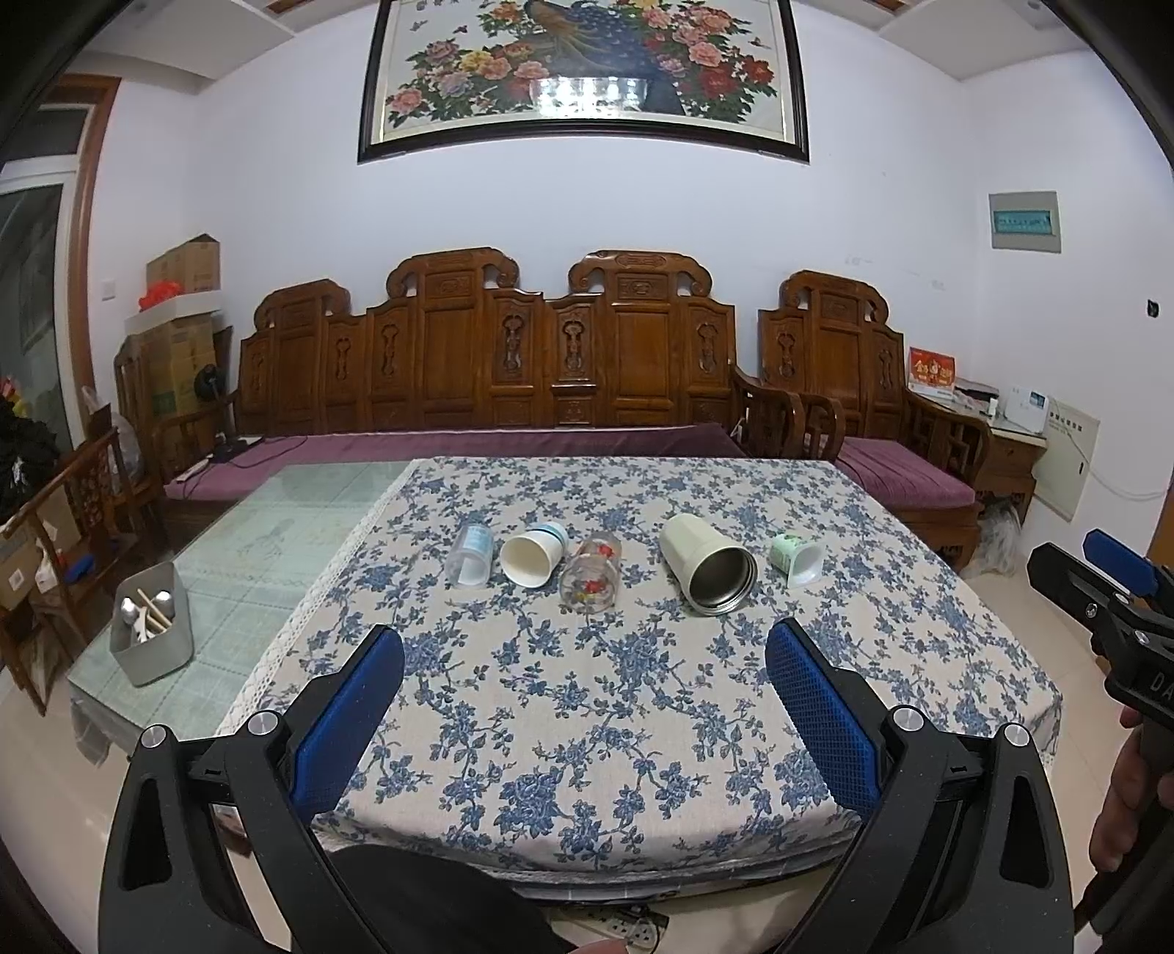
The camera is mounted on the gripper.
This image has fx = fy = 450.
Q1. Which is farther away in this picture, the floral tablecloth at (587, 696) or the small green-white cup at (797, 557)? Use a full sentence.
A1. Checking the floral tablecloth at (587, 696) against the small green-white cup at (797, 557), the farther from the camera turns out to be the small green-white cup.

Q2. How far is the carved wooden sofa at (513, 366) from where the picture was taken? Use a full sentence.
A2. Along the camera's viewing axis, the carved wooden sofa at (513, 366) is 157.8 centimetres out.

Q3. How far apart are the white paper cup at (531, 555) and the floral tablecloth at (587, 696) in real space, point to point? Use a full sentence.
A3. Measured in 3D, the distance from the white paper cup at (531, 555) to the floral tablecloth at (587, 696) is 20.5 centimetres.

Q4. Planning a pinch grasp on the cream steel-lined tumbler at (708, 563): how wide is it? Use a full sentence.
A4. For the cream steel-lined tumbler at (708, 563), the width is 8.2 centimetres.

